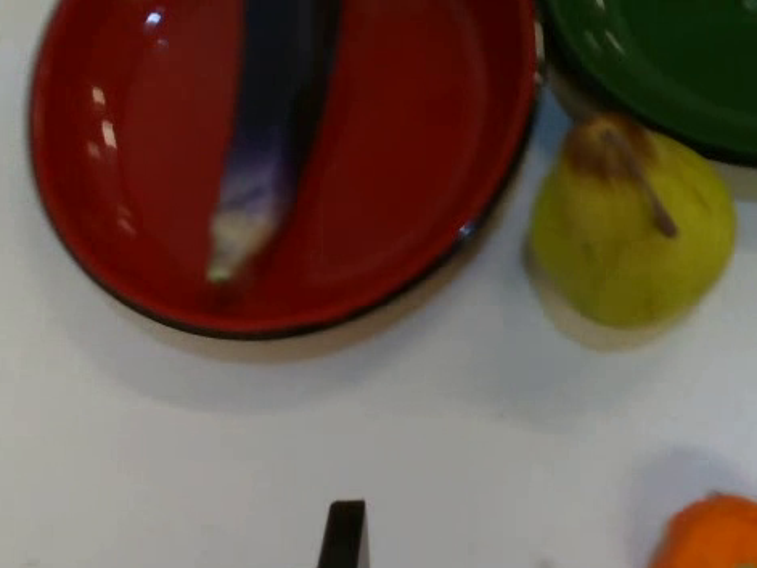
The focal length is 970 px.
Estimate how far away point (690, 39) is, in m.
0.429
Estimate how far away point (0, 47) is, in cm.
52.4
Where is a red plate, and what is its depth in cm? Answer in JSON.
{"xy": [429, 107], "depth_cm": 44.9}
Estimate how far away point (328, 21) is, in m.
0.454
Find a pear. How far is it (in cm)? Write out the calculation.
Location: (634, 216)
Edge pixels: (543, 185), (720, 274)
Span in pixels = sqrt((720 - 543)^2 + (274 - 185)^2) = 198 px
Real span: about 7.1 cm
Distance from the camera = focal length * real span / span in pixels = 970 * 7.1 / 198 = 34.8 cm
